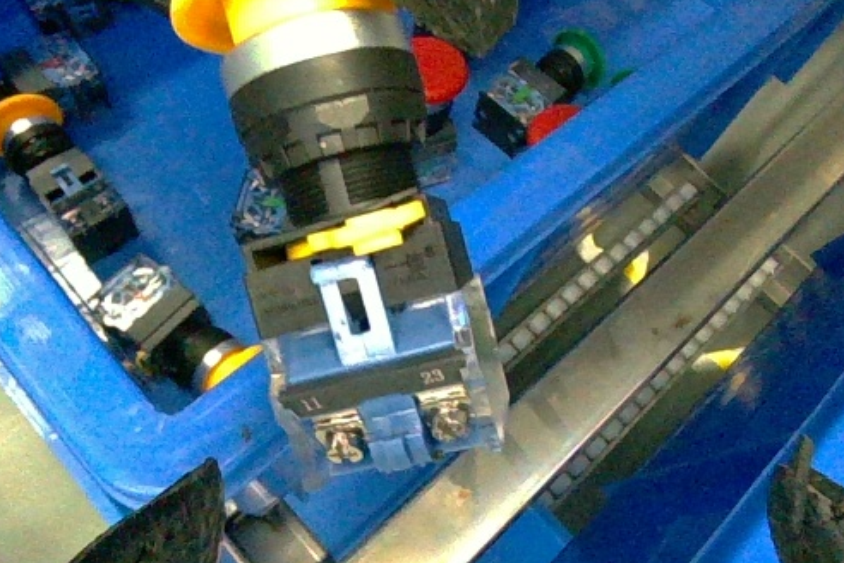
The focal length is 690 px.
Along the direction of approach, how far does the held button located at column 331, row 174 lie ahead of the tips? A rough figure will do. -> 3 cm forward.
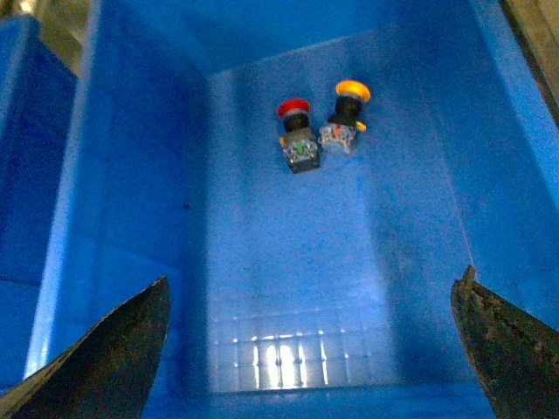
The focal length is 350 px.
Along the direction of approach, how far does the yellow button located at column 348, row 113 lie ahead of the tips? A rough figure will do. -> 32 cm forward.
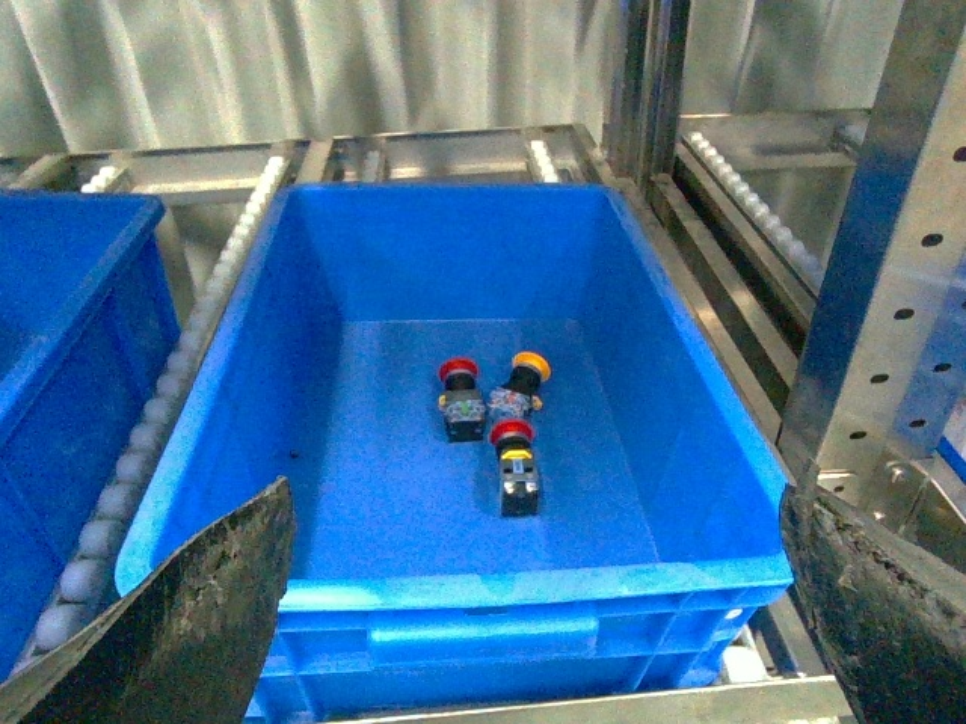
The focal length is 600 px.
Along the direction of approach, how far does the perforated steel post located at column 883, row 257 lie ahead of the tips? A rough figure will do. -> 27 cm forward.
